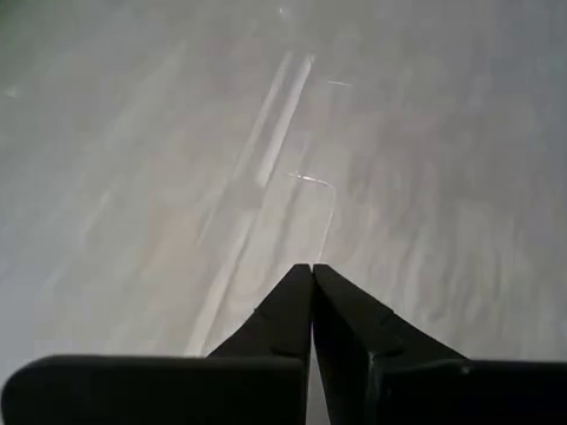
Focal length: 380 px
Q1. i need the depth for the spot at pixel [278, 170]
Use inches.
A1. 6.3

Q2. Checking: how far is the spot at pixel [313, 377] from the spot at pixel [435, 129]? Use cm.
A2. 11.5

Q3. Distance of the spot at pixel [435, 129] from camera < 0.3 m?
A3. Yes

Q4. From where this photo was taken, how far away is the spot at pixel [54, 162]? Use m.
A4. 0.164

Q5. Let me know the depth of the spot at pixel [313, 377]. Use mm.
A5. 118

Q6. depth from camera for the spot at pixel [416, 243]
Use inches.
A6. 5.5

